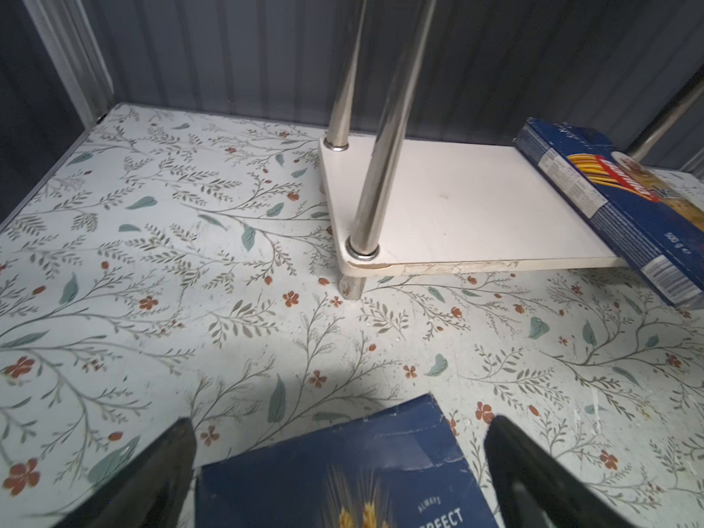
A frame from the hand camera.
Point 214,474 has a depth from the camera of 0.142 m.
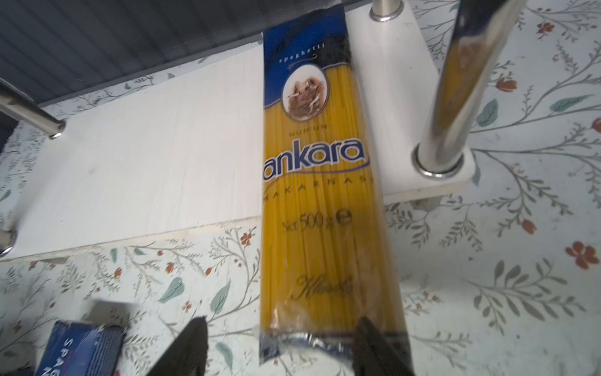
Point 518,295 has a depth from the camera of 0.197 m.
